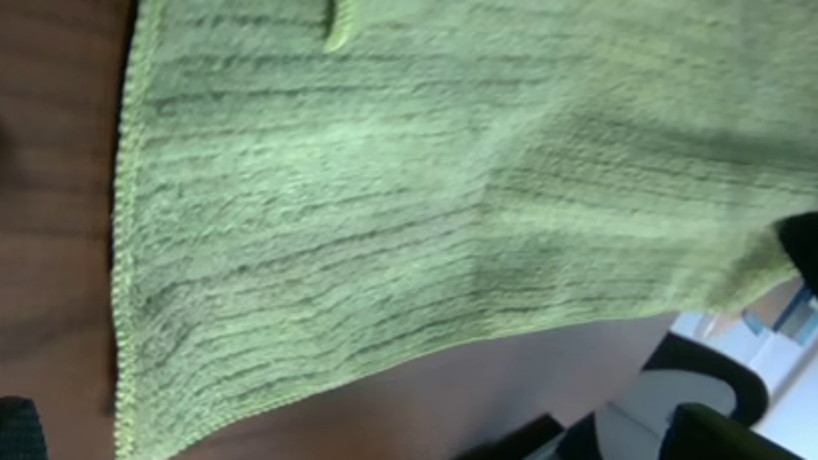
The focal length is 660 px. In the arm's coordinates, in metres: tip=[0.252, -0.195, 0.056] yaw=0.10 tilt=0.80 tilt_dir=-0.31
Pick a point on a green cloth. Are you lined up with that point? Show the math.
Green cloth: at (493, 73)
Spot straight below the gripper: (101, 191)
Offset right in the picture ~ 0.118 m
Offset up in the picture ~ -0.015 m, ignoring height (the point only appears above the landing spot because of the viewpoint)
Picture right, in the arm's axes = (cos(yaw), sin(yaw)) = (cos(0.10), sin(0.10)) = (0.995, 0.100)
Picture up, in the arm's axes = (-sin(yaw), cos(yaw)) = (-0.100, 0.995)
Move = offset right * picture right + offset up * picture up = 0.118 * (0.995, 0.100) + (-0.015) * (-0.100, 0.995) = (0.119, -0.003) m
Goal = tip + move = (0.252, -0.195) + (0.119, -0.003) = (0.371, -0.198) m
Length of the move = sqrt(0.119**2 + (-0.003)**2) = 0.119 m
Lined up (within 0.02 m)? 0.119 >= 0.02, so no
